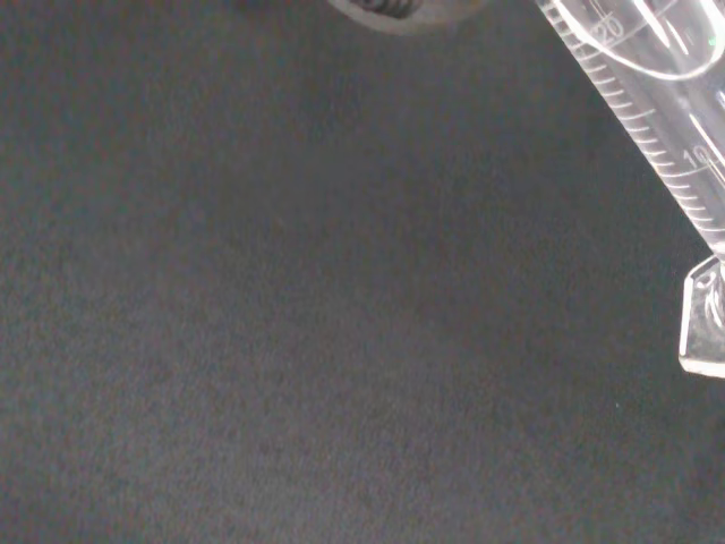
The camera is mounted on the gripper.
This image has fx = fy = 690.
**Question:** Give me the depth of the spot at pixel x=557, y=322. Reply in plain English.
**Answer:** The camera sees the spot at pixel x=557, y=322 at a depth of 26.2cm.

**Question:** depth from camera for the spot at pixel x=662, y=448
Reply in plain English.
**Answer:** From the lens, the spot at pixel x=662, y=448 is about 25.5cm away.

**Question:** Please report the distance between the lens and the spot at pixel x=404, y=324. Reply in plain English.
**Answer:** The spot at pixel x=404, y=324 sits 27.0cm from the camera.

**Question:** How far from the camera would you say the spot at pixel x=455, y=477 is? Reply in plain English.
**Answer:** In this image, the depth of the spot at pixel x=455, y=477 is roughly 26.5cm.

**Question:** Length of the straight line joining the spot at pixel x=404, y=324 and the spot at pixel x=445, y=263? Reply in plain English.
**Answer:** Measured in 3D, the distance from the spot at pixel x=404, y=324 to the spot at pixel x=445, y=263 is 2.9cm.

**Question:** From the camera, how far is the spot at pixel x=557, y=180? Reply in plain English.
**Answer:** The z-distance from the camera to the spot at pixel x=557, y=180 is 26.3cm.

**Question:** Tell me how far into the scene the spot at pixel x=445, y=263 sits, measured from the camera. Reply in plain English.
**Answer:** The camera is separated from the spot at pixel x=445, y=263 by 26.8cm.

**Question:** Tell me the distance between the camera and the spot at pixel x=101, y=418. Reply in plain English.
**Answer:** Looking through the camera, the spot at pixel x=101, y=418 is about 28.5cm away.

